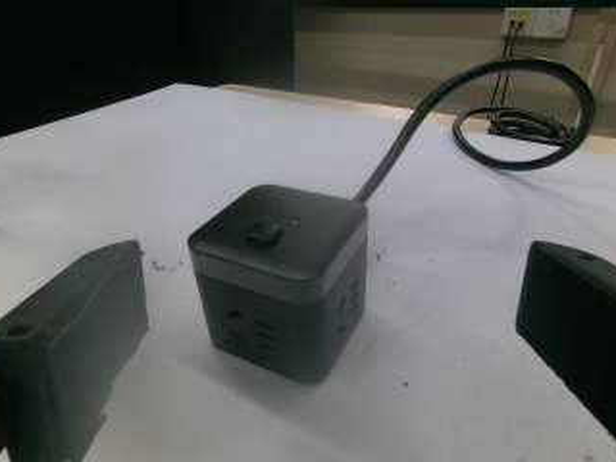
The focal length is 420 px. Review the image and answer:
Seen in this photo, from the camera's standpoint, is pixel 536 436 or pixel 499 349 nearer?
pixel 536 436

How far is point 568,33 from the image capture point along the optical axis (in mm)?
1199

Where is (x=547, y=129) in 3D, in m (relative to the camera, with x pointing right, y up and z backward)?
(0.233, 0.098, -0.414)

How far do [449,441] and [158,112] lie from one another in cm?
48.0

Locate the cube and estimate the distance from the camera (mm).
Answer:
[283, 280], 144 mm

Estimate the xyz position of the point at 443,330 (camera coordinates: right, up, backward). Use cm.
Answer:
(6.2, -4.6, -19.4)

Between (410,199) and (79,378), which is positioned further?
(410,199)

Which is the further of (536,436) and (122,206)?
(122,206)

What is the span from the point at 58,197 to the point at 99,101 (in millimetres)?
629

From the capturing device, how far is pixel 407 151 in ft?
1.206

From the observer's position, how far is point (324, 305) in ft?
0.498

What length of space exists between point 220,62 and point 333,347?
113.6 cm

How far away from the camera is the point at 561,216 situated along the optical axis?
0.879 feet

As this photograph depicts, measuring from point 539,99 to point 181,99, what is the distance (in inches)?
46.29

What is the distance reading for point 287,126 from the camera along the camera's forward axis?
17.27 inches

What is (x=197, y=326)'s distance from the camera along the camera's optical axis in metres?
0.203

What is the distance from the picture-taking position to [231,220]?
174mm

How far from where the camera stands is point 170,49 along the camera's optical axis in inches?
38.77
